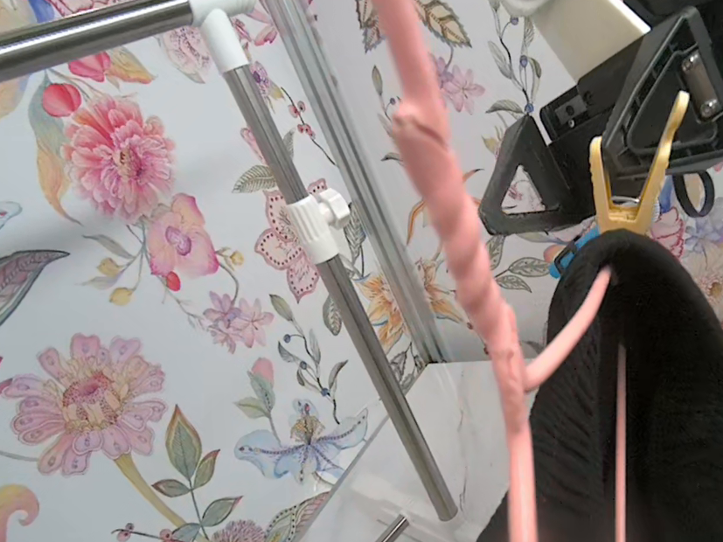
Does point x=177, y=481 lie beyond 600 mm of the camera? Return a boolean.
True
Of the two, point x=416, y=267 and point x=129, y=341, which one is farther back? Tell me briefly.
Of point x=416, y=267 and point x=129, y=341, the one with the larger depth is point x=416, y=267.
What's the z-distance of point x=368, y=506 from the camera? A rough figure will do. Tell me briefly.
Point x=368, y=506 is at a depth of 772 mm.
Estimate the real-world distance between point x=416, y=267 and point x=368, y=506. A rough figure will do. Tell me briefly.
Measured in 3D, the distance from point x=416, y=267 to point x=368, y=506 is 426 mm.
